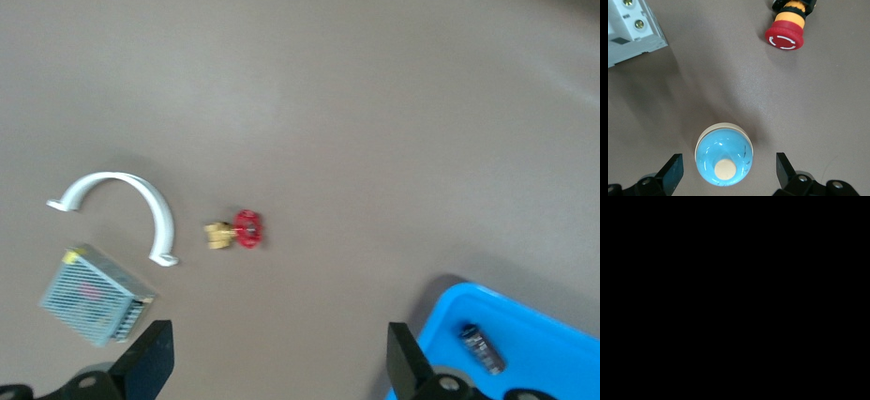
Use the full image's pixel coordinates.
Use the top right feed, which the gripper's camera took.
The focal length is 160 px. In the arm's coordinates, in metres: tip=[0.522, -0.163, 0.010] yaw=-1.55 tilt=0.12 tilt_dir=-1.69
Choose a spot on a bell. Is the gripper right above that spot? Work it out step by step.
Bell: pixel (724, 160)
Spot straight below the gripper: (729, 156)
Gap right in the picture ≈ -0.006 m
Gap up in the picture ≈ 0.006 m, after correcting for the viewing angle (in raw pixels, the point is below the landing spot)
Picture right, in the arm's axes = (cos(yaw), sin(yaw)) = (cos(-1.55), sin(-1.55)) = (0.021, -1.000)
Picture up, in the arm's axes = (-sin(yaw), cos(yaw)) = (1.000, 0.021)
Move = gap right × picture right + gap up × picture up = -0.006 × (0.021, -1.000) + 0.006 × (1.000, 0.021) = (0.006, 0.006) m
New position = tip + move = (0.522, -0.163) + (0.006, 0.006) = (0.528, -0.157) m
Distance to move = √(0.006² + 0.006²) = 0.008 m
Lined up (within 0.02 m)? 0.008 < 0.02, so yes
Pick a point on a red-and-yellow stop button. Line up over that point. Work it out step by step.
Red-and-yellow stop button: pixel (786, 35)
Spot straight below the gripper: (729, 156)
Gap right in the picture ≈ 0.053 m
Gap up in the picture ≈ 0.118 m
Picture right, in the arm's axes = (cos(yaw), sin(yaw)) = (cos(-1.55), sin(-1.55)) = (0.021, -1.000)
Picture up, in the arm's axes = (-sin(yaw), cos(yaw)) = (1.000, 0.021)
Move = gap right × picture right + gap up × picture up = 0.053 × (0.021, -1.000) + 0.118 × (1.000, 0.021) = (0.119, -0.051) m
New position = tip + move = (0.522, -0.163) + (0.119, -0.051) = (0.641, -0.214) m
Distance to move = √(0.119² + (-0.051)²) = 0.129 m
Lined up already (within 0.02 m)? 0.129 ≥ 0.02, so no
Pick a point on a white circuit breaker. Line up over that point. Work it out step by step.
White circuit breaker: pixel (632, 32)
Spot straight below the gripper: (729, 156)
Gap right in the picture ≈ -0.072 m
Gap up in the picture ≈ 0.116 m
Picture right, in the arm's axes = (cos(yaw), sin(yaw)) = (cos(-1.55), sin(-1.55)) = (0.021, -1.000)
Picture up, in the arm's axes = (-sin(yaw), cos(yaw)) = (1.000, 0.021)
Move = gap right × picture right + gap up × picture up = -0.072 × (0.021, -1.000) + 0.116 × (1.000, 0.021) = (0.114, 0.074) m
New position = tip + move = (0.522, -0.163) + (0.114, 0.074) = (0.636, -0.089) m
Distance to move = √(0.114² + 0.074²) = 0.136 m
Lined up already (within 0.02 m)? 0.136 ≥ 0.02, so no
